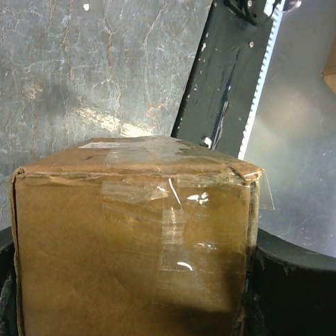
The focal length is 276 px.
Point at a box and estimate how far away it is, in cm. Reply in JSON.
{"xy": [132, 231], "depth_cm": 7.8}
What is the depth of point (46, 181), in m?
0.076
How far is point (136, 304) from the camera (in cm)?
8.2
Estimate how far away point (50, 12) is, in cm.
27.5
